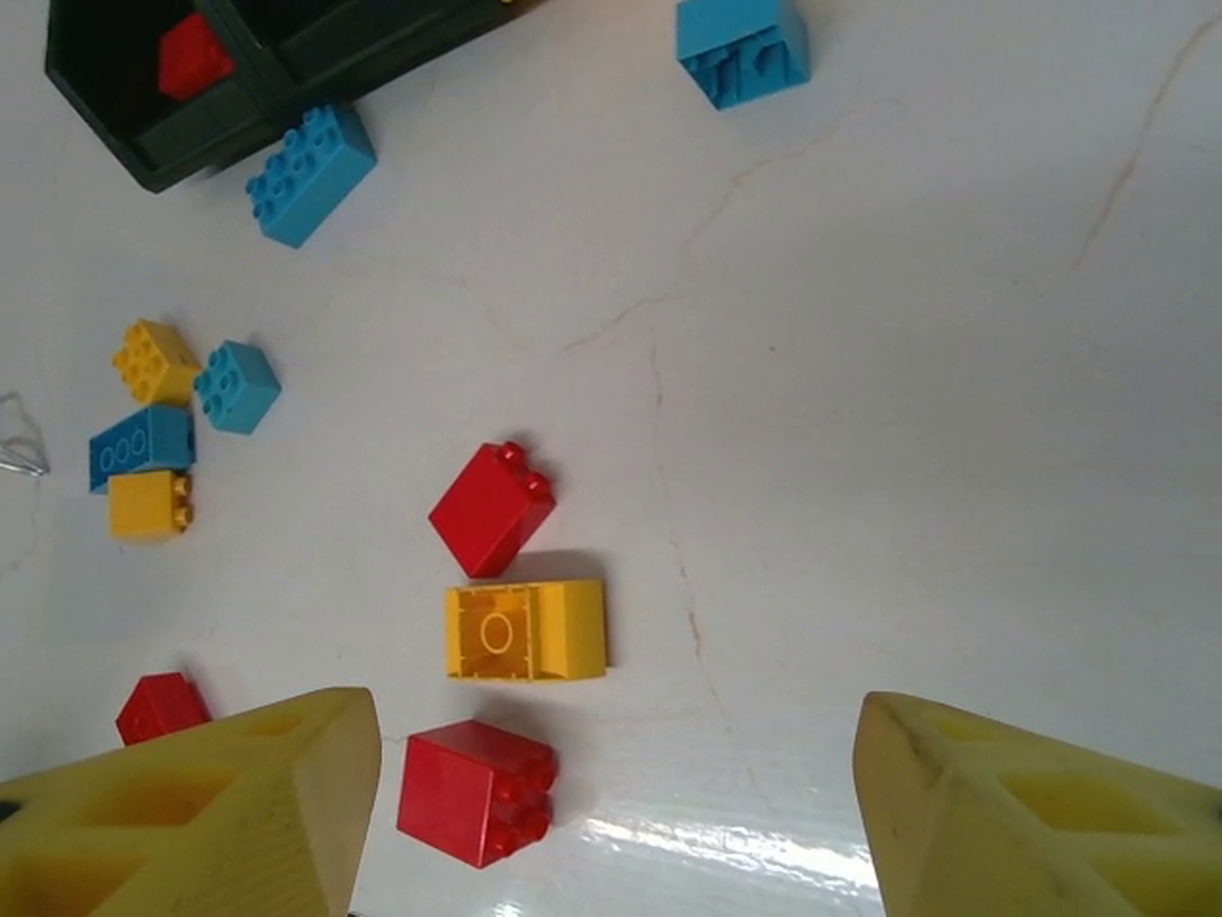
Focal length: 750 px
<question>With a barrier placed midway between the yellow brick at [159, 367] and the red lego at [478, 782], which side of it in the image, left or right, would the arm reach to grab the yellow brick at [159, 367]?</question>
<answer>left</answer>
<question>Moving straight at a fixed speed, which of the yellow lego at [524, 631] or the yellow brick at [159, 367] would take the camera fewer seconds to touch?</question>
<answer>the yellow lego</answer>
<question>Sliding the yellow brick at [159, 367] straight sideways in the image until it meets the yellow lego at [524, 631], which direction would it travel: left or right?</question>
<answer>right</answer>
